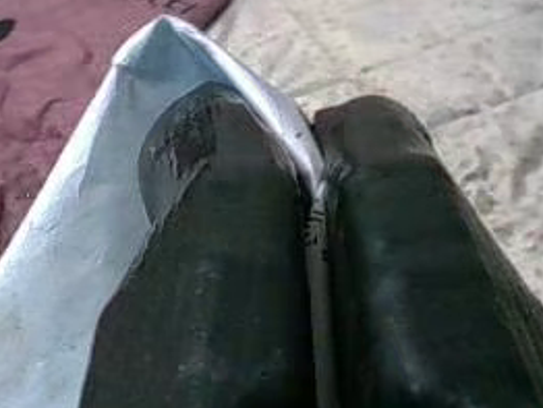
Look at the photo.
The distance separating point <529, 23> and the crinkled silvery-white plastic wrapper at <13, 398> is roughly 686 millimetres.
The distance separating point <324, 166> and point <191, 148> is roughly 15 millimetres.
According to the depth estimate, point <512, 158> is 605 millimetres from the camera.
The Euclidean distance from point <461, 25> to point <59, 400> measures 682 millimetres.
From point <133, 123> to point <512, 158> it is 540 millimetres.
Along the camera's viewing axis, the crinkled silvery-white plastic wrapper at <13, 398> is 95 millimetres out.
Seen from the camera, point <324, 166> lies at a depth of 92 millimetres.
